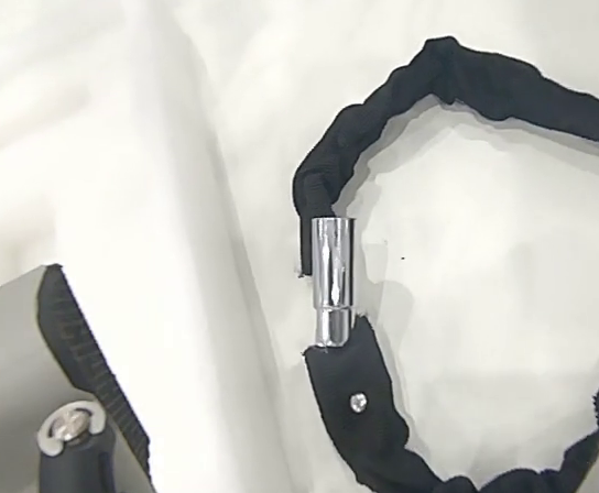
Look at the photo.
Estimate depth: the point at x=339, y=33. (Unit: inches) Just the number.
12.2
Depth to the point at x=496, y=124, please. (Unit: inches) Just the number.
9.6
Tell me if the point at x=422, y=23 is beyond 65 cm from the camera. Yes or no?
no
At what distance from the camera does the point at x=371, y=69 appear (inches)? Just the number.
11.4
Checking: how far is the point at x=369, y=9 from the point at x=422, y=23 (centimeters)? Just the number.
3.6
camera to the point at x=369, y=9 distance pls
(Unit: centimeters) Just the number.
30.9
